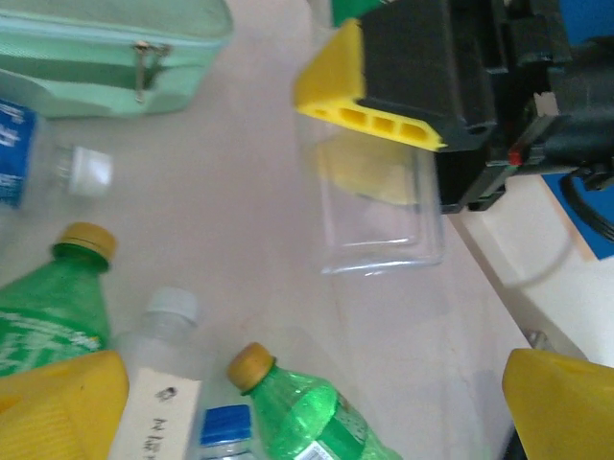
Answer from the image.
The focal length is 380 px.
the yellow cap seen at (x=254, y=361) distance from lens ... 9.5 inches.
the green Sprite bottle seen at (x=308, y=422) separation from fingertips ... 6.3 inches.
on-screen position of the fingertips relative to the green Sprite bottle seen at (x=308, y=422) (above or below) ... Above.
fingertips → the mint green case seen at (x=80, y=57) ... 9.7 inches.
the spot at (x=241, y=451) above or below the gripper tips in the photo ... Below.
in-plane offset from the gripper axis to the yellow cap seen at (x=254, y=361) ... 1.4 inches left, 4.3 inches down.
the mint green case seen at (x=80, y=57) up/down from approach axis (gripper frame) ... 2.7 inches up.
